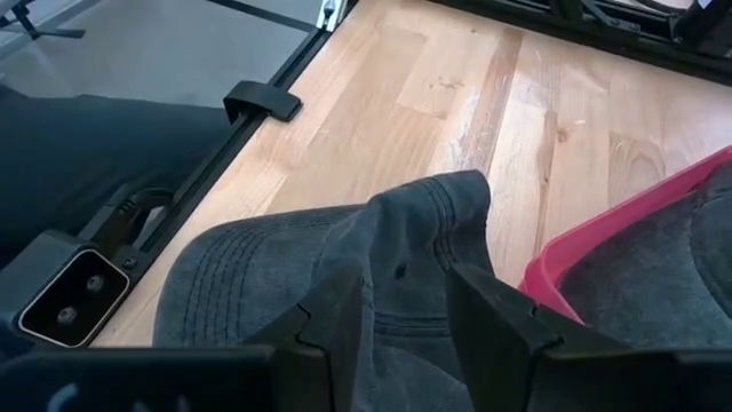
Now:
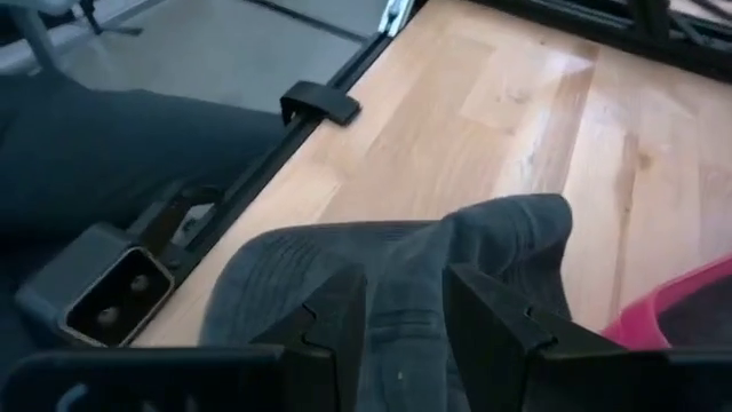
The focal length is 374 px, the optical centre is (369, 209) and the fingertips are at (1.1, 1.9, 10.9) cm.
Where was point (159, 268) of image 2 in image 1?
[114, 268]
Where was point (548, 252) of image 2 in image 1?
[470, 223]
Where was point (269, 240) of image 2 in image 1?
[216, 234]
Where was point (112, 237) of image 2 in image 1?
[62, 243]
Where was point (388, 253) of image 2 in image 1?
[325, 236]
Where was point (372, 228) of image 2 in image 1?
[313, 214]
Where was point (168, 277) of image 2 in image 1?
[125, 276]
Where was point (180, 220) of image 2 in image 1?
[133, 222]
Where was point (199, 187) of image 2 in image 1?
[147, 190]
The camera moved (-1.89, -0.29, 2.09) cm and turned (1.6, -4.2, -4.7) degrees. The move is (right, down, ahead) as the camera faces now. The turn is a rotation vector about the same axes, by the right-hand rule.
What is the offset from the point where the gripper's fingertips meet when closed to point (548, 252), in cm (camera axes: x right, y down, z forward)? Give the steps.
Same point in image 1: (470, 223)
Lens distortion: small
Without the rotation = (470, 223) rotated by (-1.6, 4.2, 4.7) degrees = (498, 243)
Shift in x = 498 - 548 = -50 px
Pixels from centre = 498 - 369 = 129 px
Depth = (focal length · move right - pixels from centre · move ahead) / shift = (374 · (-1.89) - 129 · 2.09) / (-50) = (-706.86 - 269.61) / (-50) = -976.47 / (-50) = 19.5 cm
Right of the camera = (x - centre x) · depth / focal length = (548 - 369) · 19.5 / 374 = 9.3 cm
Down from the camera = (y - centre y) · depth / focal length = (252 - 209) · 19.5 / 374 = 2.2 cm
From the fingertips = (right, down, depth) - fingertips = (9.3, 2.2, 19.5) - (1.1, 1.9, 10.9) = (8.2, 0.3, 8.6) cm
Between the fingers? no
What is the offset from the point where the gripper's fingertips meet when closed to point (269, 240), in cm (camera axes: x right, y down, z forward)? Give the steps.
Same point in image 1: (216, 234)
Lens distortion: small
Without the rotation = (216, 234) rotated by (-1.6, 4.2, 4.7) degrees = (245, 232)
Shift in x = 245 - 269 = -24 px
Pixels from centre = 245 - 369 = -124 px
Depth = (focal length · move right - pixels from centre · move ahead) / shift = (374 · (-1.89) - (-124) · 2.09) / (-24) = (-706.86 - (-259.16)) / (-24) = -447.7 / (-24) = 18.7 cm
Right of the camera = (x - centre x) · depth / focal length = (269 - 369) · 18.7 / 374 = -5.0 cm
Down from the camera = (y - centre y) · depth / focal length = (240 - 209) · 18.7 / 374 = 1.5 cm
From the fingertips = (right, down, depth) - fingertips = (-5.0, 1.5, 18.7) - (1.1, 1.9, 10.9) = (-6.1, -0.4, 7.8) cm
Between the fingers? no
